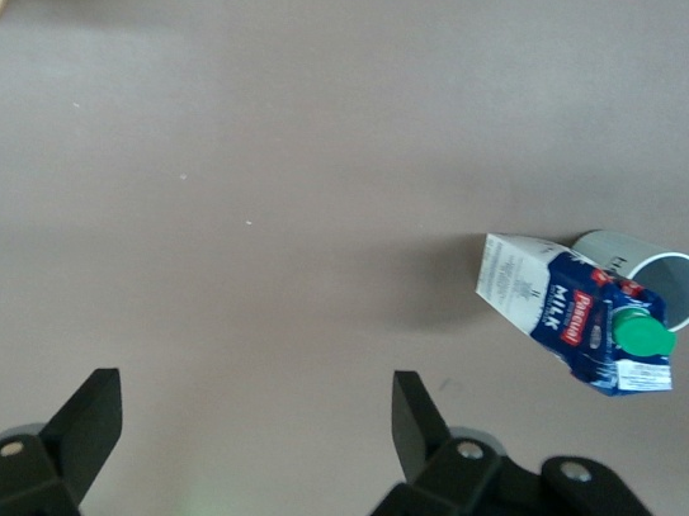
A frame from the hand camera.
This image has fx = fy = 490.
- What's the depth to the milk near (567, 311) in cm? Format: JSON
- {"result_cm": 40.8}
- Which side of the fingers is the milk near (567, 311) on, and how far over in cm? Format: JSON Count right as positive.
- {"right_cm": 24.4}
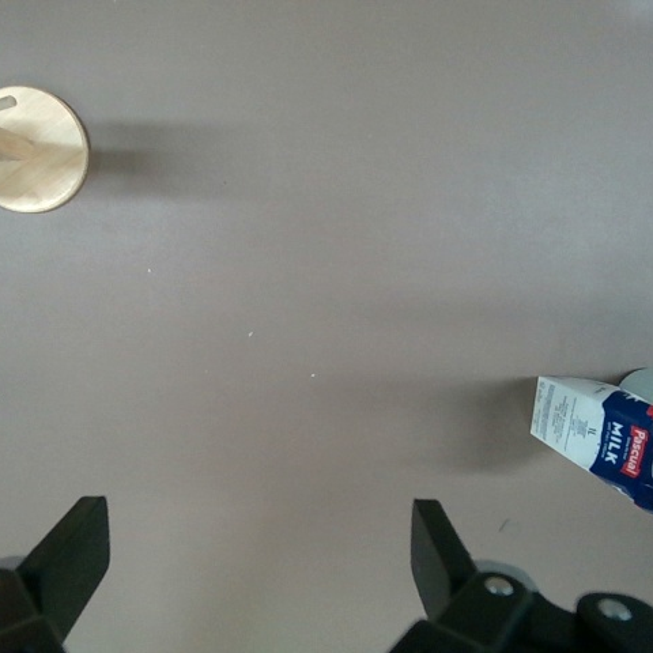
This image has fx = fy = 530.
- What's the depth to the milk near (622, 445) in cm? Format: JSON
- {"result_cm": 47.7}
- Which side of the fingers is the milk near (622, 445) on, and how far over in cm? Format: JSON Use signs: + is right.
- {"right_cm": 31.0}
